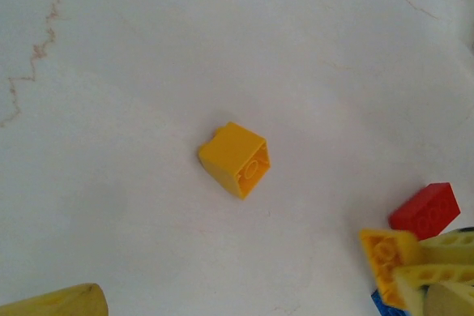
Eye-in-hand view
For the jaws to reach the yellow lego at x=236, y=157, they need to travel 1.6 centimetres to the left, 0.4 centimetres up and 10.5 centimetres forward.
